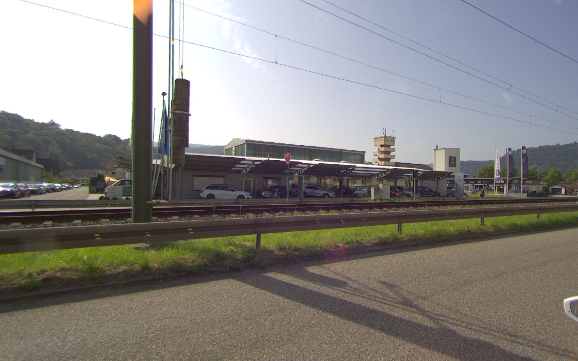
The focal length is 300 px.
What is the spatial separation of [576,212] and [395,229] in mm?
11740

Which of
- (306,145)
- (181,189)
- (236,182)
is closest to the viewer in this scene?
(181,189)

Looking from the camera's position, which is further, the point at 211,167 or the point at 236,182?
the point at 236,182

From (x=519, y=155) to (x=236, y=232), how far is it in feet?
209

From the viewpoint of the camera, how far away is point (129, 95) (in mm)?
6663

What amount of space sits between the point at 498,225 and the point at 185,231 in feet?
31.1

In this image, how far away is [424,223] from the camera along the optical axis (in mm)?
9174

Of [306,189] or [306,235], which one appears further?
[306,189]

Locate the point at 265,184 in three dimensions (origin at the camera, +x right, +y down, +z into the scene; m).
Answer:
(-2.85, 0.20, 33.12)

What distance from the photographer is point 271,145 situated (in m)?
47.3

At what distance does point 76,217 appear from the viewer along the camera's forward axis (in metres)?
8.09

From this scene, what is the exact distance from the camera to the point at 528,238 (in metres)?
8.25

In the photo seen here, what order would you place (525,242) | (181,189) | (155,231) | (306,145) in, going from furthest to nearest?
(306,145) > (181,189) > (525,242) > (155,231)

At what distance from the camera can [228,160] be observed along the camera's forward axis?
27.1 meters

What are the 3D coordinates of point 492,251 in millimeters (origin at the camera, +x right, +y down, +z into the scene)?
(4459, 1465, 6558)

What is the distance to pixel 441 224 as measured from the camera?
346 inches

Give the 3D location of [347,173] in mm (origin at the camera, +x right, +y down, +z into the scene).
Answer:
(7207, -1141, 37708)

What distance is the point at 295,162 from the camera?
100.0 feet

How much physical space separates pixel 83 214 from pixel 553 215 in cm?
1673

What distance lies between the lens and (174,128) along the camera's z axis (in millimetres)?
6898

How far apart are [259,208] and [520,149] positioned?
6038 cm

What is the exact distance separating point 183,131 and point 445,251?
6468 mm

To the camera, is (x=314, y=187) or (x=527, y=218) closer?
(x=527, y=218)
